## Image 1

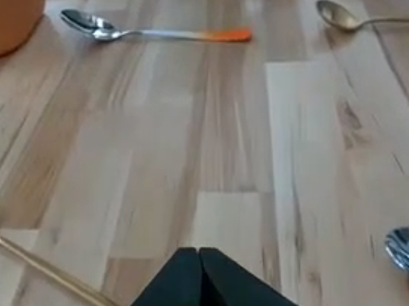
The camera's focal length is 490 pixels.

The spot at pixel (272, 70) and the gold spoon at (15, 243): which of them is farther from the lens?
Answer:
spot at pixel (272, 70)
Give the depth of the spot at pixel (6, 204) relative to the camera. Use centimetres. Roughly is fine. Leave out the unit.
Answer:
29
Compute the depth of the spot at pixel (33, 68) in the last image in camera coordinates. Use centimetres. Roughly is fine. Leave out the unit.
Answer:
41
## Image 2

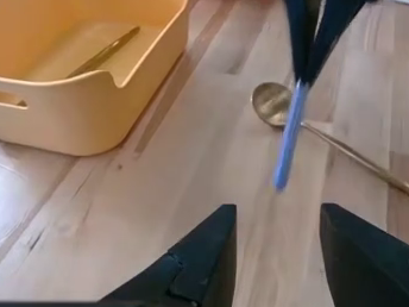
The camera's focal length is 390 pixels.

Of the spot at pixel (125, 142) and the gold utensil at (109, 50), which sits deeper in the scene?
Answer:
gold utensil at (109, 50)
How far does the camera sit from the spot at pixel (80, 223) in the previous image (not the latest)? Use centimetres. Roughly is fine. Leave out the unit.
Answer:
27
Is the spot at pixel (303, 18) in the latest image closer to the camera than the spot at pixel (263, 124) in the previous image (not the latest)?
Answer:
yep
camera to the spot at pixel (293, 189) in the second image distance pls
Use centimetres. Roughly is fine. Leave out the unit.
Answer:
26
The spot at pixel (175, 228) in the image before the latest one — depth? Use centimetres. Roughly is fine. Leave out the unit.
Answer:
27
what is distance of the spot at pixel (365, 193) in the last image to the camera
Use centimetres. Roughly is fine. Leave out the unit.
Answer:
25
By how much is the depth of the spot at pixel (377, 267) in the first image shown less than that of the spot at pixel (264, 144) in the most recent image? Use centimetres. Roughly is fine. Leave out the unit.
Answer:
5
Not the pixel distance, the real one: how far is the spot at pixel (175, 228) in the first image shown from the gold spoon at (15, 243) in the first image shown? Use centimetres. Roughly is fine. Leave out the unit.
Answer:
9
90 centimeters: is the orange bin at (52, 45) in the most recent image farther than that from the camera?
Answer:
nope
